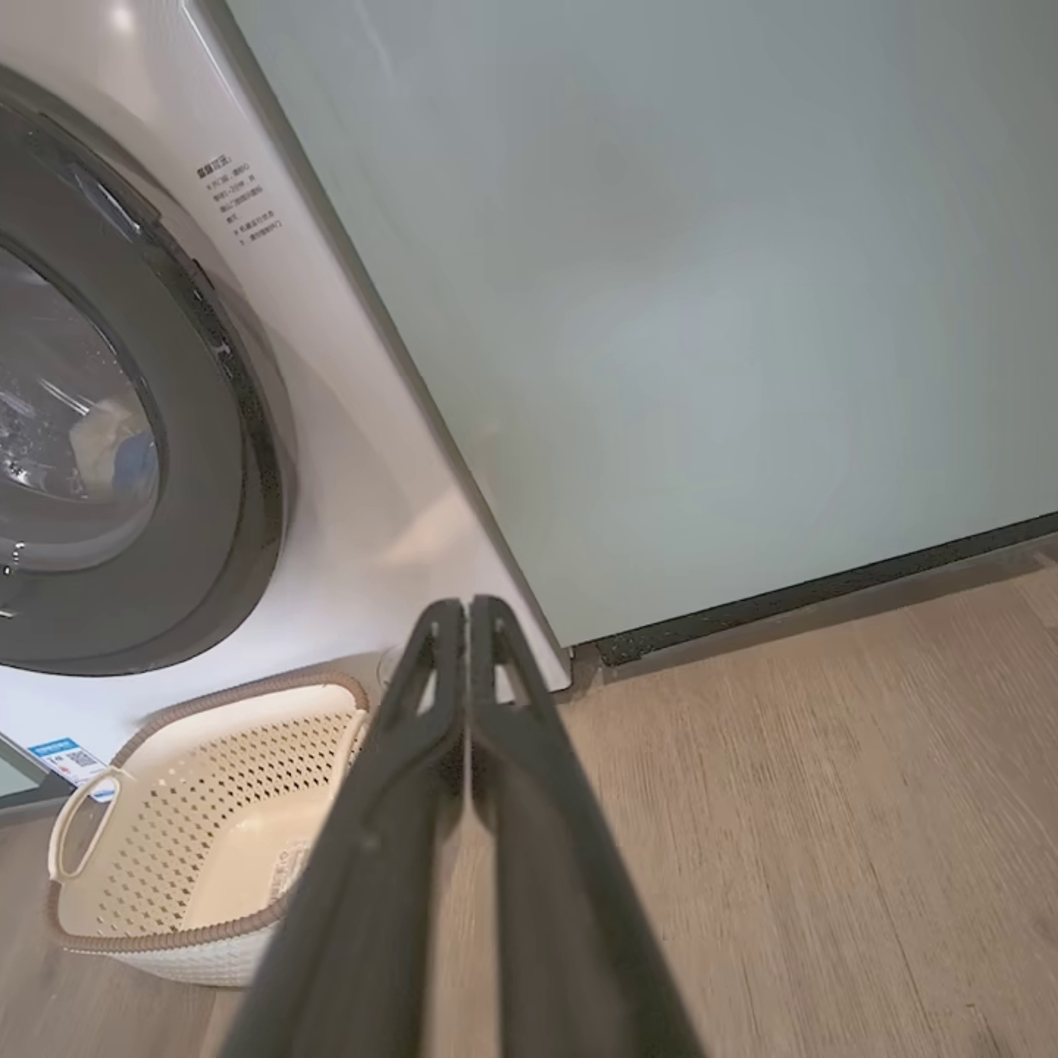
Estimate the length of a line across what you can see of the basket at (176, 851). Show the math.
Real size ≈ 23.8 cm
Endpoints: (128, 962), (250, 685)
Size in pixels = √((250 - 128)² + (962 - 685)²) = 303 px
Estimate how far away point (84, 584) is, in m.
0.575
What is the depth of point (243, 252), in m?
0.416
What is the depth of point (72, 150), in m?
0.367
